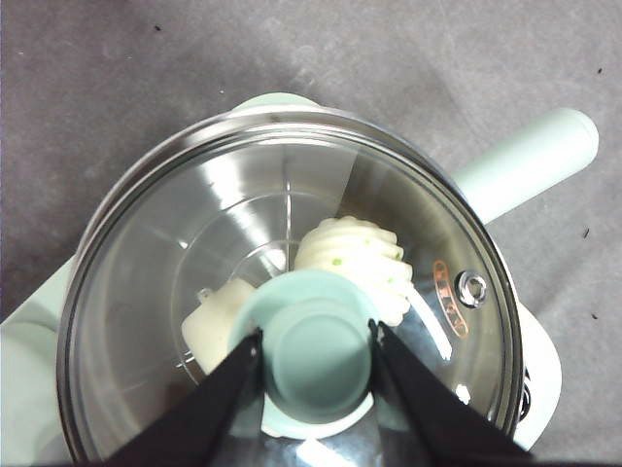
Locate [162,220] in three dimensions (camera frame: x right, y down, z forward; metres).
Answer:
(-0.056, -0.005, 0.160)

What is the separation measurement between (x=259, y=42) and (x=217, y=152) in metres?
0.185

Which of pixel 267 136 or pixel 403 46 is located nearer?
pixel 267 136

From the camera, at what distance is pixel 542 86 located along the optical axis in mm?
332

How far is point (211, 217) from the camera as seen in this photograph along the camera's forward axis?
17.2cm

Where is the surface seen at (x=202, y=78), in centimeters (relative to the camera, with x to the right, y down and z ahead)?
(-7.8, -10.5, 29.7)

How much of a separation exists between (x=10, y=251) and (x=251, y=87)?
185 millimetres

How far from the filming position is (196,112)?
29.6 cm

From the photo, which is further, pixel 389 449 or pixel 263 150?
pixel 263 150

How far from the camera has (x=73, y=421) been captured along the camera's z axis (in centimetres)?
14.0

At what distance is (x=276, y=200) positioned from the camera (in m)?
0.177

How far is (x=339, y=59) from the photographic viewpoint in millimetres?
312

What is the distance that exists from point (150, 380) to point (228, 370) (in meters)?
0.089

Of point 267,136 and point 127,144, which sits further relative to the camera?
point 127,144

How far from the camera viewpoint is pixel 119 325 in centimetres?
16.0

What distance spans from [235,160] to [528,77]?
27.0 centimetres

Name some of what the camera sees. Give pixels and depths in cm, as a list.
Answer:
- lid knob (320, 353): 10.6 cm

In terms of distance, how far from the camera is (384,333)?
112 mm
